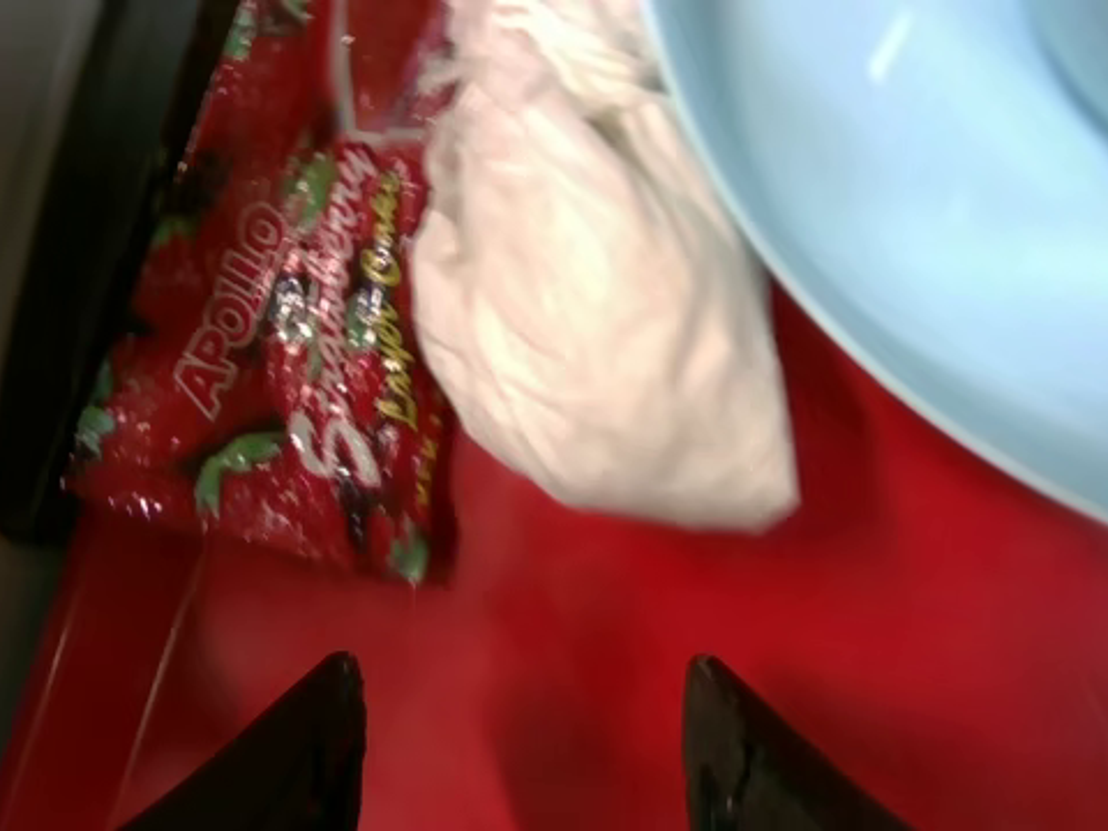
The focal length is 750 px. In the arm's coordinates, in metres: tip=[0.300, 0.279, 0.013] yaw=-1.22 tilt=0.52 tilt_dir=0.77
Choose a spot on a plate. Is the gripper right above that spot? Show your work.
Plate: pixel (1028, 275)
Where the gripper would land: (551, 646)
Error right in the picture ≈ 0.064 m
Error up in the picture ≈ 0.052 m
Picture right, in the arm's axes = (cos(yaw), sin(yaw)) = (cos(-1.22), sin(-1.22)) = (0.344, -0.939)
Picture up, in the arm's axes = (-sin(yaw), cos(yaw)) = (0.939, 0.344)
Move = error right * picture right + error up * picture up = 0.064 * (0.344, -0.939) + 0.052 * (0.939, 0.344) = (0.071, -0.042) m
New position = tip + move = (0.300, 0.279) + (0.071, -0.042) = (0.371, 0.237) m
Length of the move = sqrt(0.071^2 + (-0.042)^2) = 0.082 m
Lined up (within 0.02 m)? 0.082 >= 0.02, so no
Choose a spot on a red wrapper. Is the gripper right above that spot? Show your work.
Red wrapper: pixel (264, 428)
Where the gripper would land: (551, 646)
Error right in the picture ≈ -0.033 m
Error up in the picture ≈ 0.032 m
Picture right, in the arm's axes = (cos(yaw), sin(yaw)) = (cos(-1.22), sin(-1.22)) = (0.344, -0.939)
Picture up, in the arm's axes = (-sin(yaw), cos(yaw)) = (0.939, 0.344)
Move = error right * picture right + error up * picture up = -0.033 * (0.344, -0.939) + 0.032 * (0.939, 0.344) = (0.019, 0.042) m
New position = tip + move = (0.300, 0.279) + (0.019, 0.042) = (0.319, 0.321) m
Length of the move = sqrt(0.019^2 + 0.042^2) = 0.046 m
Lined up (within 0.02 m)? 0.046 >= 0.02, so no
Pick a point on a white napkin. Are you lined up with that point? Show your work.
White napkin: pixel (592, 310)
Where the gripper would land: (551, 646)
Error right in the picture ≈ 0.012 m
Error up in the picture ≈ 0.045 m
Picture right, in the arm's axes = (cos(yaw), sin(yaw)) = (cos(-1.22), sin(-1.22)) = (0.344, -0.939)
Picture up, in the arm's axes = (-sin(yaw), cos(yaw)) = (0.939, 0.344)
Move = error right * picture right + error up * picture up = 0.012 * (0.344, -0.939) + 0.045 * (0.939, 0.344) = (0.046, 0.004) m
New position = tip + move = (0.300, 0.279) + (0.046, 0.004) = (0.346, 0.283) m
Length of the move = sqrt(0.046^2 + 0.004^2) = 0.046 m
Lined up (within 0.02 m)? 0.046 >= 0.02, so no
